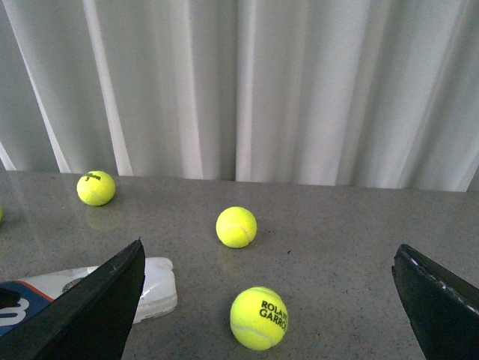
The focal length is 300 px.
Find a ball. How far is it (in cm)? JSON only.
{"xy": [258, 318], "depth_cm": 32.4}
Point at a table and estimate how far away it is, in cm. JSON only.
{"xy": [337, 225], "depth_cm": 56.1}
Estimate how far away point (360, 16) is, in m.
0.507
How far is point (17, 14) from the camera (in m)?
0.522
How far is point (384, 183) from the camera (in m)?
0.693
